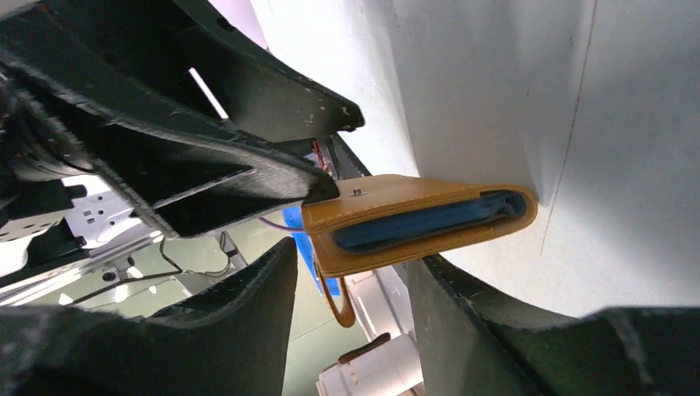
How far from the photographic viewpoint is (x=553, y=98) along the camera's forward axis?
9.4 centimetres

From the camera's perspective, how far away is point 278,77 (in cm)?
17.4

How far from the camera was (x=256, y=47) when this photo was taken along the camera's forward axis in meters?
0.175

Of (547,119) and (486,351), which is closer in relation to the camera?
(486,351)

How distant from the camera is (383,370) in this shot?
1.845 feet

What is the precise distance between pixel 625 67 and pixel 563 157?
32 mm

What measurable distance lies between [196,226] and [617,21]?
0.164 meters

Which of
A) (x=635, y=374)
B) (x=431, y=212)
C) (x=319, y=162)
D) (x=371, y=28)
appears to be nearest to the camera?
(x=635, y=374)

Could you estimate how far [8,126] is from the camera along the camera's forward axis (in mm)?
167

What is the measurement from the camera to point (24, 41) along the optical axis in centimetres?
10.9

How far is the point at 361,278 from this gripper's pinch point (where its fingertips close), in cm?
50.8

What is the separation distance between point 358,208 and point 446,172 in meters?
0.075

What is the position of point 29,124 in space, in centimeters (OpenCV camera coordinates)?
(-15.0, -3.5, 16.3)

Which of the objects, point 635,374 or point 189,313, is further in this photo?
point 189,313

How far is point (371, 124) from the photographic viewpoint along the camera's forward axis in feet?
0.874

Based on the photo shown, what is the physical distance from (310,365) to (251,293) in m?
1.807

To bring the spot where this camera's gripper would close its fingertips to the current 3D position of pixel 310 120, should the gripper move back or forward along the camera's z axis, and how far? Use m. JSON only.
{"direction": "forward", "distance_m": 0.040}

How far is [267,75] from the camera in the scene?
174 mm

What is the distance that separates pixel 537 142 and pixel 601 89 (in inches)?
1.10

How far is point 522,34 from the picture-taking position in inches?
3.70

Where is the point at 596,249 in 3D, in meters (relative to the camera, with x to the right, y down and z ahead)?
(0.072, 0.015, 0.103)

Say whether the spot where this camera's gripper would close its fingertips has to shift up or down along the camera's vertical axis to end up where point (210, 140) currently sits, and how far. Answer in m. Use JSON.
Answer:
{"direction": "up", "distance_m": 0.039}

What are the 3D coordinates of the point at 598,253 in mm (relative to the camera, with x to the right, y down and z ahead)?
(72, 16, 104)

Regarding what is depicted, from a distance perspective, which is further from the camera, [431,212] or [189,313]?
[431,212]

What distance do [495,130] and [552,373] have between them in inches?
3.71

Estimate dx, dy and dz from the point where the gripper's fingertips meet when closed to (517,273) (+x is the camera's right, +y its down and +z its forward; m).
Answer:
(0.073, 0.015, 0.005)

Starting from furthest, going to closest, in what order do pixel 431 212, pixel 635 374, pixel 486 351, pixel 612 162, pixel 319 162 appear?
1. pixel 319 162
2. pixel 431 212
3. pixel 612 162
4. pixel 486 351
5. pixel 635 374
